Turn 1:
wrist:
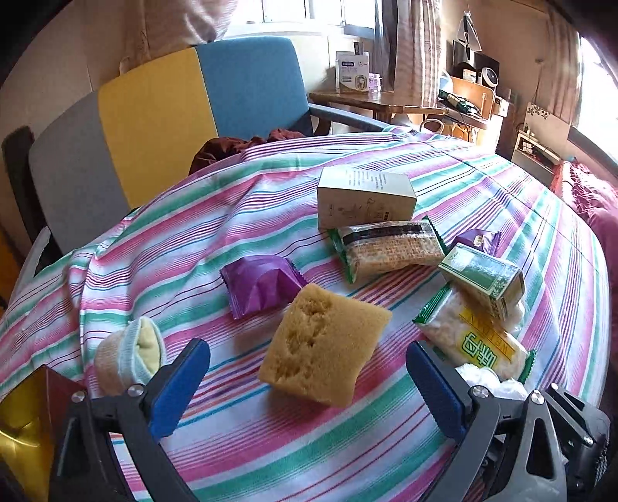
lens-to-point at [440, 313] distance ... 15.1 cm.
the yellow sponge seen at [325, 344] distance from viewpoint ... 12.9 cm.
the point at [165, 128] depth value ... 56.6 cm.
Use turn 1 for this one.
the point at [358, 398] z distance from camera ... 13.4 cm.
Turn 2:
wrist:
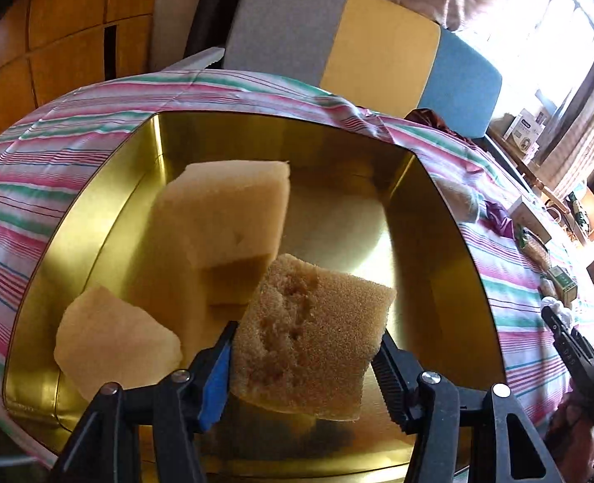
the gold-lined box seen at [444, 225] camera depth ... 18.8 cm.
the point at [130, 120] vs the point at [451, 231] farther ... The point at [130, 120].
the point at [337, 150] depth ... 25.2 cm.
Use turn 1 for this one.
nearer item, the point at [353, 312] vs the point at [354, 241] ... The point at [353, 312].
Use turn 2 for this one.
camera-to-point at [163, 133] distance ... 22.1 cm.
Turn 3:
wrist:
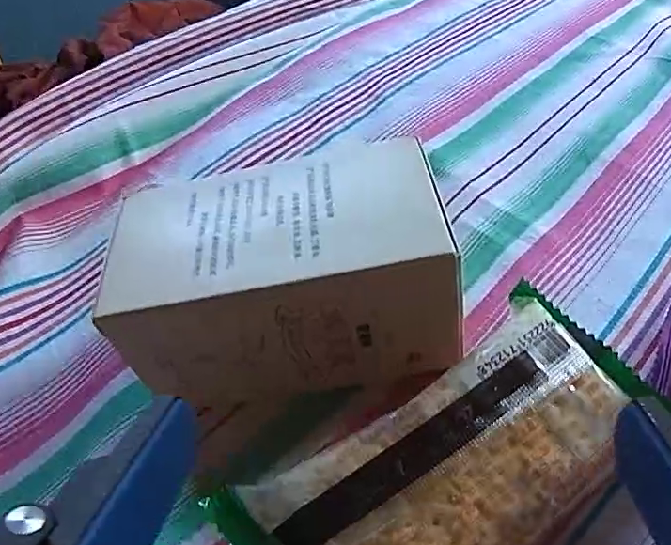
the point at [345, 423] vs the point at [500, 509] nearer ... The point at [500, 509].
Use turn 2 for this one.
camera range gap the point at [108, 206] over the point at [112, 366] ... 7.7 cm.
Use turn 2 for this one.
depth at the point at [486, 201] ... 31.4 cm.
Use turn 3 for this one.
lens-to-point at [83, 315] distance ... 21.1 cm.
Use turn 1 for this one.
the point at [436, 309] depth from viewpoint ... 15.4 cm.
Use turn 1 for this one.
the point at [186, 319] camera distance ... 17.4 cm.
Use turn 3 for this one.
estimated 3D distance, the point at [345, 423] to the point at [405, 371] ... 2.3 cm.
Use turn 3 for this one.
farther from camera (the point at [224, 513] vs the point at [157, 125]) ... The point at [157, 125].
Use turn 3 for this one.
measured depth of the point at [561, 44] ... 28.5 cm.
